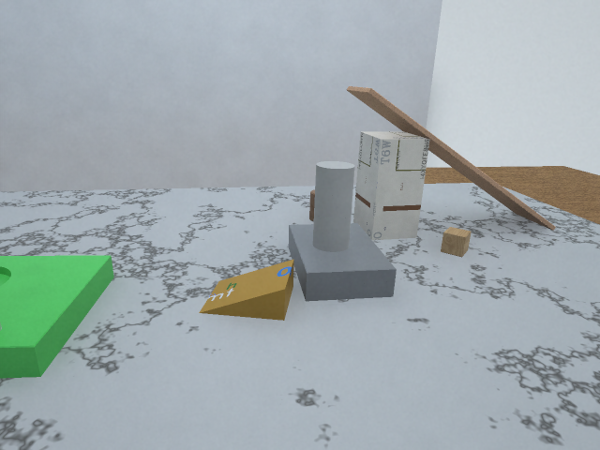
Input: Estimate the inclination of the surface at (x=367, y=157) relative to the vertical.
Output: 0°.
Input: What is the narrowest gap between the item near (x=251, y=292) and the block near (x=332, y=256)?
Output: 0.006 meters.
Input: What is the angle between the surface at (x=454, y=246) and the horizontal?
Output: 90°.
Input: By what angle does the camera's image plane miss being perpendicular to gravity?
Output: 70°.
